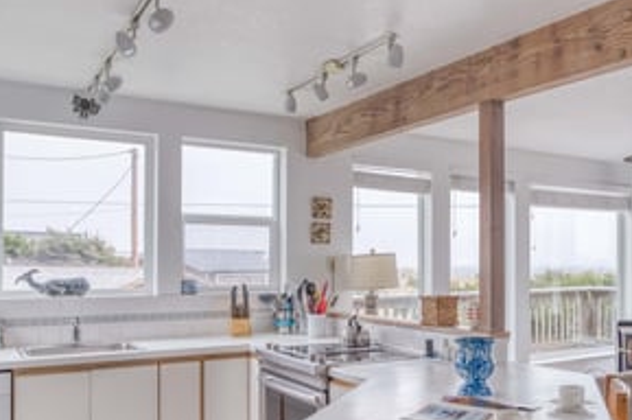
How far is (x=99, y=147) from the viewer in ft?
14.9

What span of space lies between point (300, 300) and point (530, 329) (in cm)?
245

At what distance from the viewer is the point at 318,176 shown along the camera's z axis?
4.95 meters

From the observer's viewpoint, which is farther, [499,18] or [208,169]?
[208,169]

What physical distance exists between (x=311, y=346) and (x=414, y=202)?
6.83 feet

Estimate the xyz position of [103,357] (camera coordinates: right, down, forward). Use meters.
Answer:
(-1.10, 0.80, 3.73)

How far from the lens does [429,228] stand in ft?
17.8

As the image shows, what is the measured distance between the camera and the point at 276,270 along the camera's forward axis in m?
4.85

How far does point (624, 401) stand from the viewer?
2.19 meters

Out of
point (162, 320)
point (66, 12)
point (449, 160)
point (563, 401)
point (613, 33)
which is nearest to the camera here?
point (563, 401)

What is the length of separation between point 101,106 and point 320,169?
147 centimetres

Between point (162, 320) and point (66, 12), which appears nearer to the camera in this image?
point (66, 12)

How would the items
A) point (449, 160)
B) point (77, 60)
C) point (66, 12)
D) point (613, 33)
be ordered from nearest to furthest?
point (613, 33) < point (66, 12) < point (77, 60) < point (449, 160)

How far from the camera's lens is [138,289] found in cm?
452

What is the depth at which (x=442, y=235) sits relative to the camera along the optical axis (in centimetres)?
543

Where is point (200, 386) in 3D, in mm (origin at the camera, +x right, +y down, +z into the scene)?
(-649, 1024, 3921)

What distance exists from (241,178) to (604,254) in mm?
3882

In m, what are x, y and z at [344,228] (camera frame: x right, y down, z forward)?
(0.23, 0.15, 4.99)

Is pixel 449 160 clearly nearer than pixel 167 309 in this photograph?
No

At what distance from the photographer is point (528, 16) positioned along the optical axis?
8.97ft

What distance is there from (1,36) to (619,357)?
5.15 metres

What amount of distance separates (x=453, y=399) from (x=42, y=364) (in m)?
2.35

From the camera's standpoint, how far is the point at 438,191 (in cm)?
547
